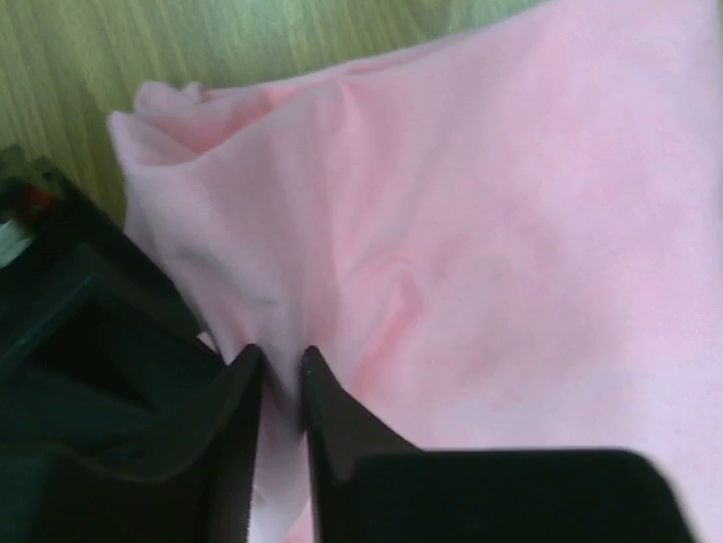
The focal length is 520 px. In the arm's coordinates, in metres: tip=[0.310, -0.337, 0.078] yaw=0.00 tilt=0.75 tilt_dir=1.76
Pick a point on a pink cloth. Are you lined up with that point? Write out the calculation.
Pink cloth: pixel (480, 211)
Going straight down, the gripper lands at: (286, 343)
Gap right in the picture ≈ 0.061 m
Gap up in the picture ≈ 0.038 m
Picture right, in the arm's axes = (cos(yaw), sin(yaw)) = (cos(0.00), sin(0.00)) = (1.000, 0.000)
Picture up, in the arm's axes = (-sin(yaw), cos(yaw)) = (0.000, 1.000)
Move = gap right · picture right + gap up · picture up = 0.061 · (1.000, 0.000) + 0.038 · (0.000, 1.000) = (0.061, 0.038) m
New position = tip + move = (0.310, -0.337) + (0.061, 0.038) = (0.371, -0.299) m
Length of the move = √(0.061² + 0.038²) = 0.072 m
Lined up (within 0.02 m)? 0.072 ≥ 0.02, so no
